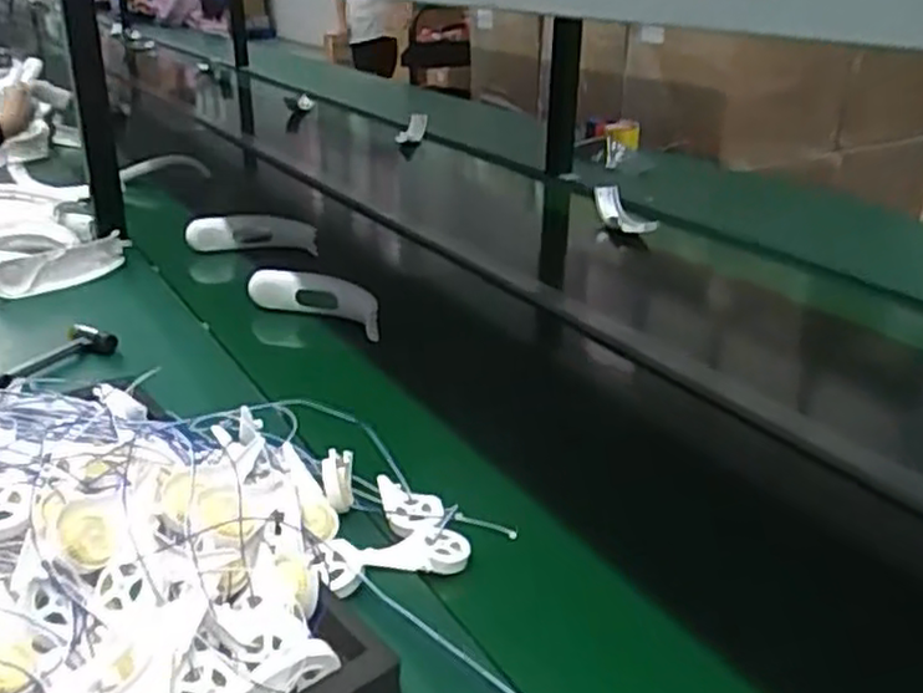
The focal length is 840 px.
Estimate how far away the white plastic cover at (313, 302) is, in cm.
105.8
